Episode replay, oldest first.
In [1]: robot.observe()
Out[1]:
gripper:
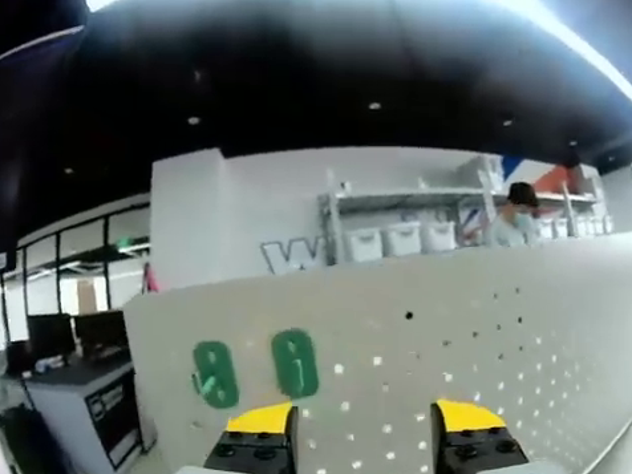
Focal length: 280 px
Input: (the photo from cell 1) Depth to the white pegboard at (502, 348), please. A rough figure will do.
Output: roughly 17cm
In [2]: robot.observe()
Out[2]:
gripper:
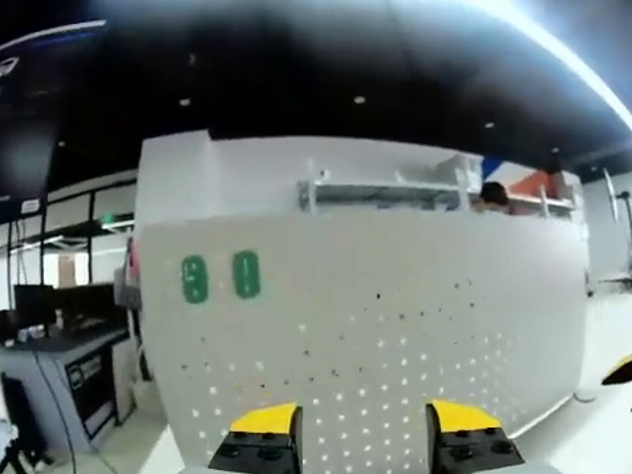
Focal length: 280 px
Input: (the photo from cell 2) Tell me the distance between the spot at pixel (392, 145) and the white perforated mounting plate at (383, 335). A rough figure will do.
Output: roughly 313cm
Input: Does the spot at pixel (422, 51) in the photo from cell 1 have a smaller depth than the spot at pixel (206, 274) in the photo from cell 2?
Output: no
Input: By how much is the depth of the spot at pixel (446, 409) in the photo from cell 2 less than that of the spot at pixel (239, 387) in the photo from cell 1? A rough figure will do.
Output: 7cm
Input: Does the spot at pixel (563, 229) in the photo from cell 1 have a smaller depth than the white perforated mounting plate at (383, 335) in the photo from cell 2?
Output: no
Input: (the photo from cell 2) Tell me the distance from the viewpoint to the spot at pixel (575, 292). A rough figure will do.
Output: roughly 35cm
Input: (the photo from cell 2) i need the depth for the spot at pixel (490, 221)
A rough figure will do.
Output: roughly 32cm
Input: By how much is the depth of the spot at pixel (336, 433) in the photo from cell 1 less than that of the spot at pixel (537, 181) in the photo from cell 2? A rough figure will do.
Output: 336cm
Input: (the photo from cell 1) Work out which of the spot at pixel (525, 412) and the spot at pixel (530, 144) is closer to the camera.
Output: the spot at pixel (525, 412)
